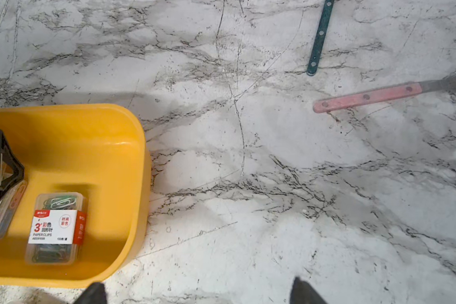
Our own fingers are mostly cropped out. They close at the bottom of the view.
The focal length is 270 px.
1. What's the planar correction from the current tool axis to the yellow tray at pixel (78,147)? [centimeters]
The alignment correction needed for the yellow tray at pixel (78,147) in the gripper's own frame is 15.6 cm to the left and 6.7 cm down.
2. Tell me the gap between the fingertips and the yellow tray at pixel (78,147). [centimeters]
The fingertips are 29.7 cm from the yellow tray at pixel (78,147).
